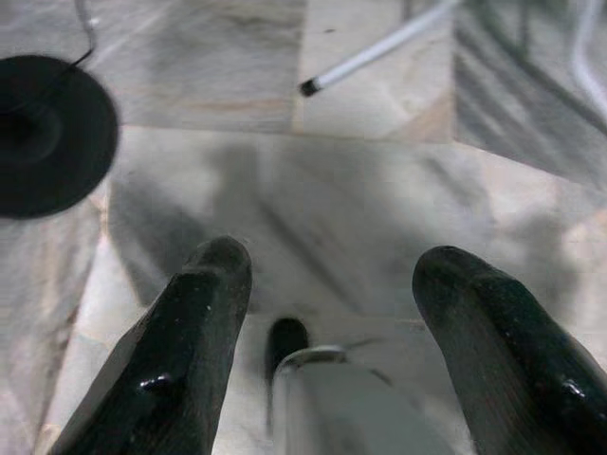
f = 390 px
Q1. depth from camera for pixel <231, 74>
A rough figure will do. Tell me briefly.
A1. Close to 69 cm.

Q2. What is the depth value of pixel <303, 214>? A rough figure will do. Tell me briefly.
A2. About 65 cm.

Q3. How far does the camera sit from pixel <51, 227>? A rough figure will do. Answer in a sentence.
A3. It's about 62 cm away.

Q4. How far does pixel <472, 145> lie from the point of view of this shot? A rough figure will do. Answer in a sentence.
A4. Its depth is about 70 cm.

